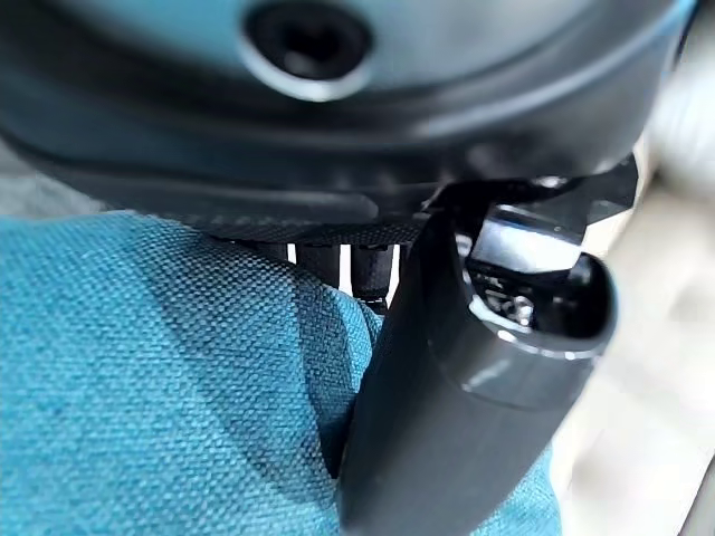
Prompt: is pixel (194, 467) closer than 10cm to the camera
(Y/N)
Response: Y.

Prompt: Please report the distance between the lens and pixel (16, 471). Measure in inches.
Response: 2.4in.

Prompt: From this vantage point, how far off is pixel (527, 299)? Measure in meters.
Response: 0.065m.

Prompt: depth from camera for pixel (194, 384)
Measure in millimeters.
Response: 69mm.

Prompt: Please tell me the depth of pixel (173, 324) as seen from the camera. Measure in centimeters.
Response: 7.0cm.

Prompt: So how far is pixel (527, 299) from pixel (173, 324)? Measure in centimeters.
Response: 7.1cm.

